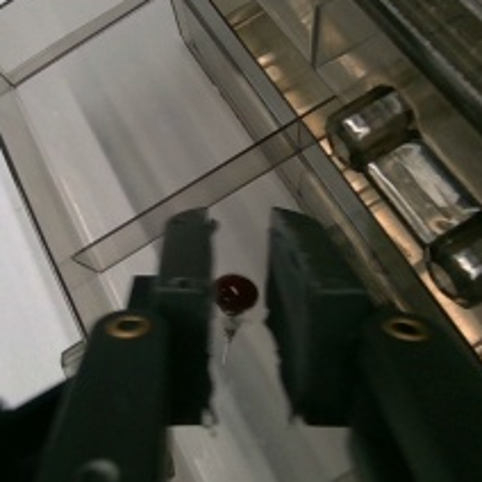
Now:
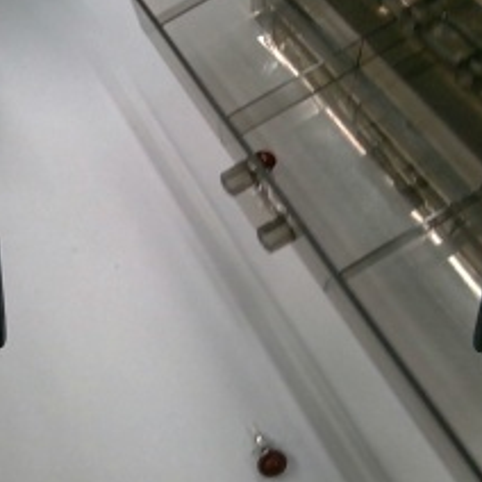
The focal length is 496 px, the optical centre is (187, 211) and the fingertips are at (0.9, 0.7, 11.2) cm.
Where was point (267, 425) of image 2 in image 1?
out of view
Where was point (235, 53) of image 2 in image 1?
[155, 97]
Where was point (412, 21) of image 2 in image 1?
[347, 146]
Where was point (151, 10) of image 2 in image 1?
out of view
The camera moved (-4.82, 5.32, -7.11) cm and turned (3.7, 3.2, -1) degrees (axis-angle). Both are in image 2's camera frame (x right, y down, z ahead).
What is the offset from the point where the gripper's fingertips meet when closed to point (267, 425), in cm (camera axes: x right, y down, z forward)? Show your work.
In image 1: out of view, so can't triangulate
Depth by eye ~ 19.0 cm
Right of the camera = (x - centre x) * depth / focal length = (267 - 187) * 19.0 / 496 = 3.1 cm
Down from the camera = (y - centre y) * depth / focal length = (425 - 211) * 19.0 / 496 = 8.2 cm
Offset = (right, down, depth) - fingertips = (3.1, 8.2, 19.0) - (0.9, 0.7, 11.2) = (2.2, 7.5, 7.8) cm
Would closing now pinch that exact spot? no
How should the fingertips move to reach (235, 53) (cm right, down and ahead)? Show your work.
In image 1: (155, 97)
Lens distortion: small
With the camera's turn undone = (155, 97) rotated by (-3.7, -3.2, 1) degrees = (129, 129)
Parallax in x = 129 - 235 = -106 px
Pixels from centre = 129 - 187 = -58 px
Depth = (focal length * move right - pixels from centre * move ahead) / parallax = (496 * (-4.82) - (-58) * (-7.11)) / (-106) = (-2390.72 - 412.38) / (-106) = -2803.1 / (-106) = 26.4 cm
Right of the camera = (x - centre x) * depth / focal length = (235 - 187) * 26.4 / 496 = 2.6 cm
Down from the camera = (y - centre y) * depth / focal length = (53 - 211) * 26.4 / 496 = -8.4 cm
Offset = (right, down, depth) - fingertips = (2.6, -8.4, 26.4) - (0.9, 0.7, 11.2) = (1.7, -9.1, 15.2) cm
Would closing now pinch that exact spot? no
